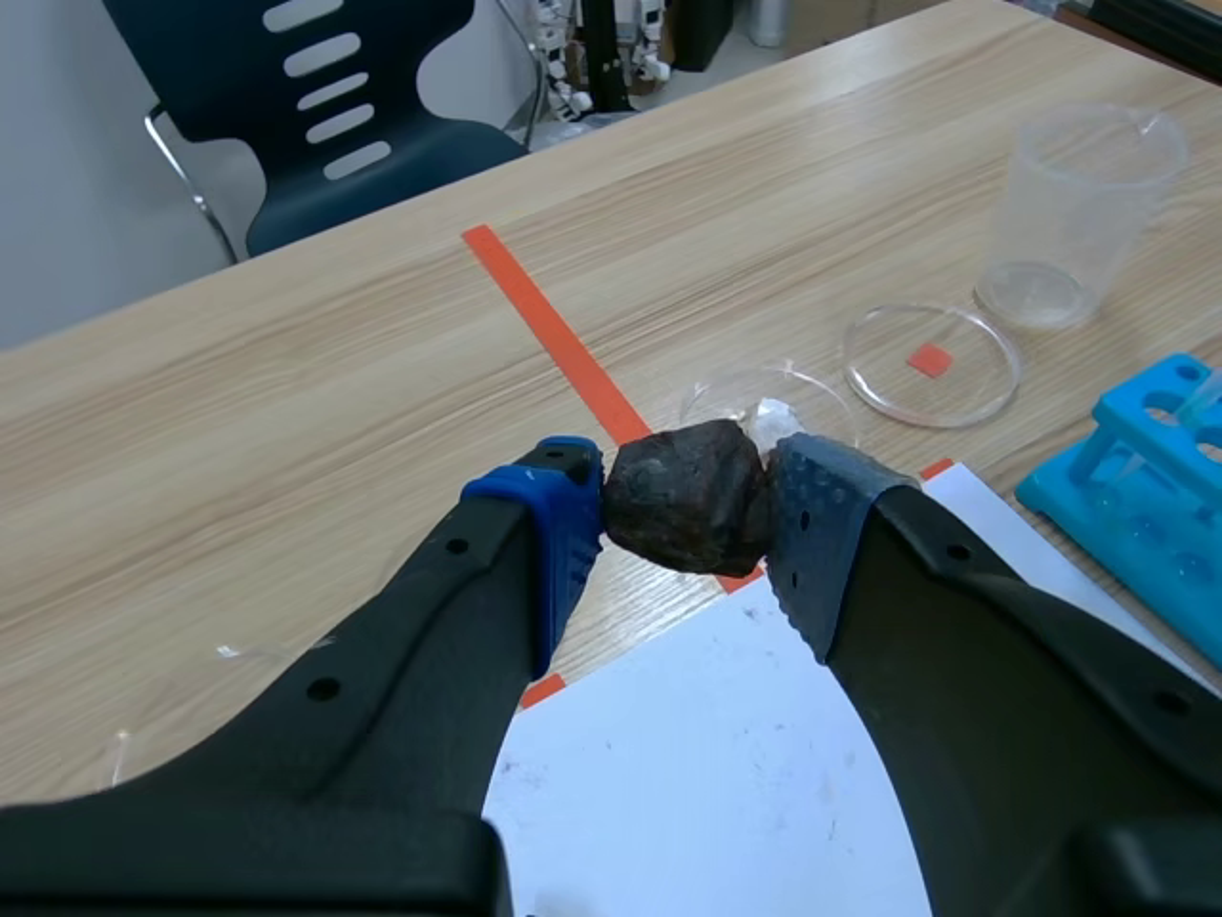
Can you estimate how wide the dark reddish-brown mineral located at (684, 491) actually is?
approx. 2.8 centimetres
